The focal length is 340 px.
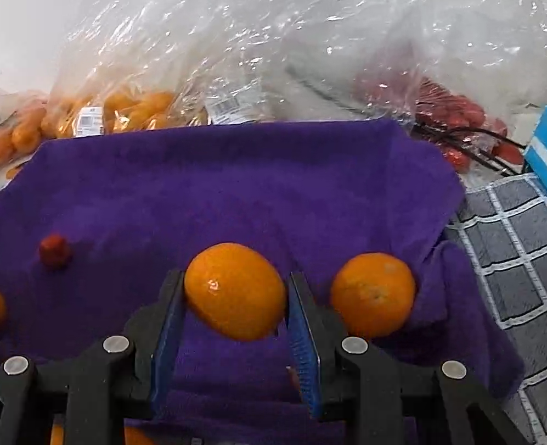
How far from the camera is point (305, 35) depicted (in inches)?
8.81

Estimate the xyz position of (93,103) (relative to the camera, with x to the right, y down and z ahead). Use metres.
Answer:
(-0.196, -0.130, 0.316)

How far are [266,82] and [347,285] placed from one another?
0.596ft

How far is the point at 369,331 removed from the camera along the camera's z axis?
14.6cm

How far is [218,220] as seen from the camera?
23.0cm

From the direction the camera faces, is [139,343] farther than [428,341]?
No

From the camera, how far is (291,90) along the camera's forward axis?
26.8 centimetres

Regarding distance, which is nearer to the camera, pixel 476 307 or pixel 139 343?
pixel 139 343

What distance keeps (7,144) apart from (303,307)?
16.82 inches

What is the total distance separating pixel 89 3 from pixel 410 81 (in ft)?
1.027

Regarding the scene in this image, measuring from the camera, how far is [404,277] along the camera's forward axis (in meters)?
0.148

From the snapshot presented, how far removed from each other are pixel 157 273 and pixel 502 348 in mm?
204

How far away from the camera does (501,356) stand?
0.132 metres

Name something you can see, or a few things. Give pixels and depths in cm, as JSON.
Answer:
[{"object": "little red fruit", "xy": [55, 250], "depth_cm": 19.4}, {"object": "larger orange mandarin", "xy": [235, 291], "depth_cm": 10.1}]

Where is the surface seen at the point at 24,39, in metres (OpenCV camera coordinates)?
(-0.342, -0.251, 0.324)

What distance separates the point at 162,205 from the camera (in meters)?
0.245

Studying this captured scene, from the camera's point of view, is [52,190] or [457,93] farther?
[457,93]

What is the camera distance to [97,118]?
307 millimetres
